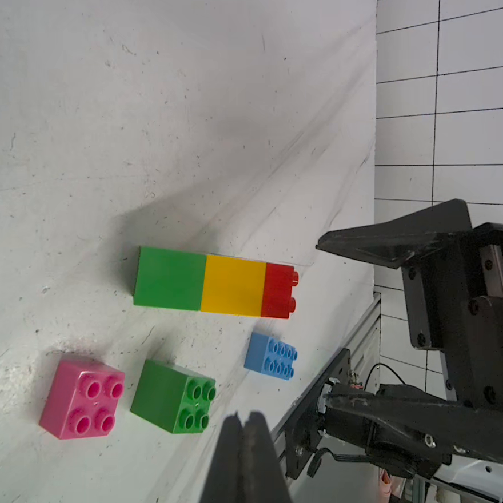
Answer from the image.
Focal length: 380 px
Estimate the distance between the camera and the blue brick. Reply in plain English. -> The blue brick sits about 0.368 metres away.
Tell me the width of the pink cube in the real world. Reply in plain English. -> Around 0.036 metres across.
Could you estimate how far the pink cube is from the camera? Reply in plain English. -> 0.202 metres from the camera.
